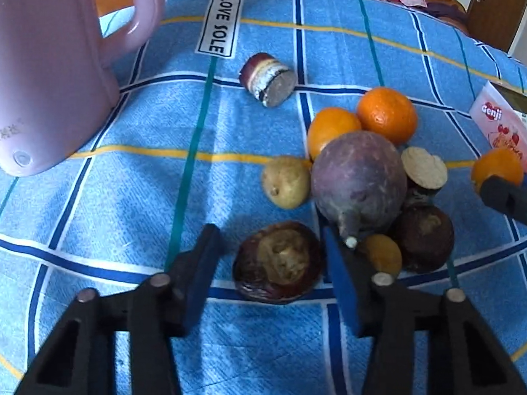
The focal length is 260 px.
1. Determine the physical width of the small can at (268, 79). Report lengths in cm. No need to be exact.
4
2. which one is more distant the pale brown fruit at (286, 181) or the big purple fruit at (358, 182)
pale brown fruit
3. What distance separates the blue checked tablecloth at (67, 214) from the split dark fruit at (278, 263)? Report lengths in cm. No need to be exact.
13
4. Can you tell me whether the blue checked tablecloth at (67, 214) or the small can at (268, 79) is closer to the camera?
blue checked tablecloth
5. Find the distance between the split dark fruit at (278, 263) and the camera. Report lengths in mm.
99
